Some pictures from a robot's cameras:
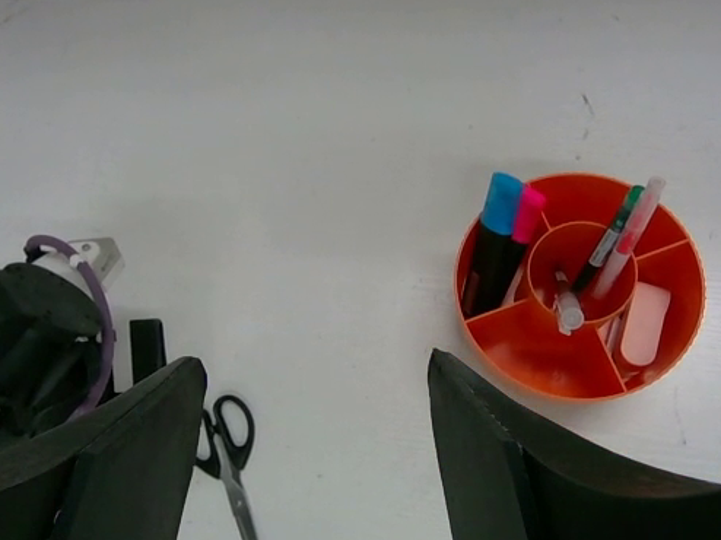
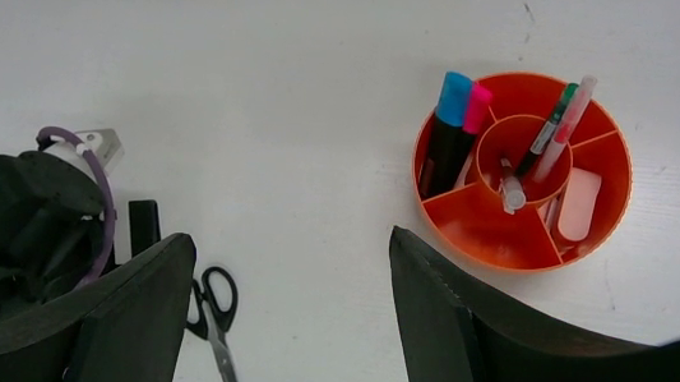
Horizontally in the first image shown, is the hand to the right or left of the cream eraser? left
